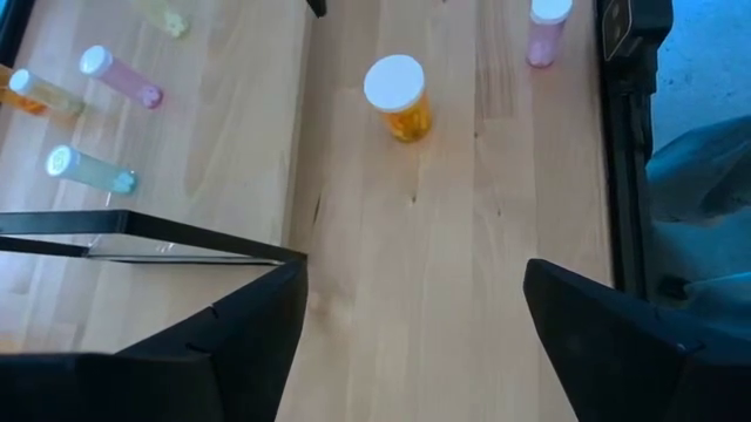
how far forward along the gripper's axis is the white cap located at x=394, y=77 relative to the finger tips
(A) 202 mm
(B) 95 mm

(A) 202 mm

Please say if the pink bottle located at x=100, y=65 is on the left or right of the tool.
(A) left
(B) right

(A) left

How far in front of the end effector tip, along its axis, is the pink bottle located at x=100, y=65?
(A) 236 mm
(B) 137 mm

(A) 236 mm

